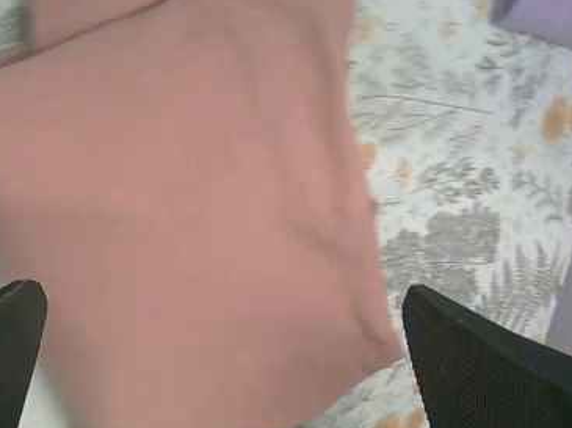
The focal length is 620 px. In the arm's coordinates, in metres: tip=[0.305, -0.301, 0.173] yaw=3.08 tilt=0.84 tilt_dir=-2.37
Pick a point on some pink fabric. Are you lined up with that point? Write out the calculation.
Pink fabric: pixel (162, 165)
Where the gripper would land if lowered straight down: (29, 194)
Error right in the picture ~ 0.061 m
Error up in the picture ~ 0.005 m
Picture right, in the arm's axes = (cos(yaw), sin(yaw)) = (cos(3.08), sin(3.08)) = (-0.998, 0.062)
Picture up, in the arm's axes = (-sin(yaw), cos(yaw)) = (-0.062, -0.998)
Move = error right * picture right + error up * picture up = 0.061 * (-0.998, 0.062) + 0.005 * (-0.062, -0.998) = (-0.061, -0.001) m
Target = tip + move = (0.305, -0.301) + (-0.061, -0.001) = (0.244, -0.302) m
Distance to move = sqrt((-0.061)**2 + (-0.001)**2) = 0.061 m
Lined up (within 0.02 m)? 0.061 >= 0.02, so no
